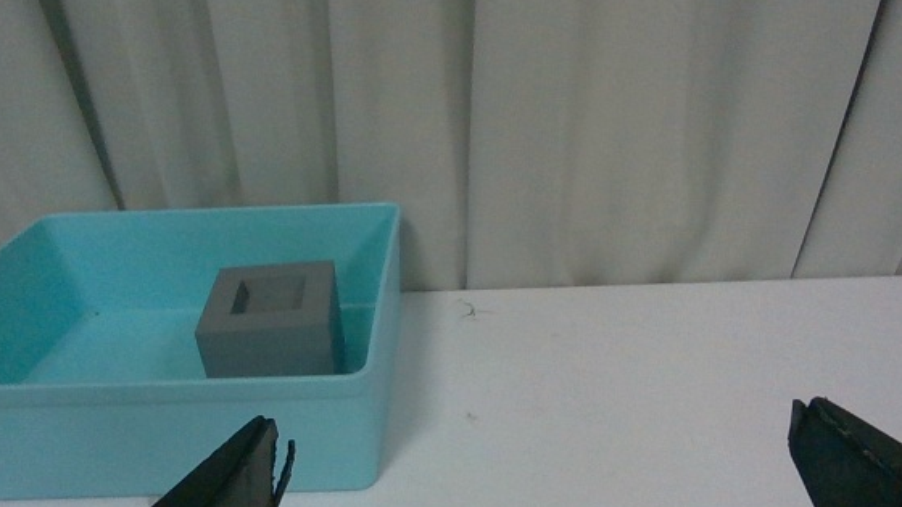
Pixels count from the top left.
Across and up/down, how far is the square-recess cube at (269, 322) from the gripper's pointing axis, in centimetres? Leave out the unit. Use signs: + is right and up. [-13.8, -17.5]
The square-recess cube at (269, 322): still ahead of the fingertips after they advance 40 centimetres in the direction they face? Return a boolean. false
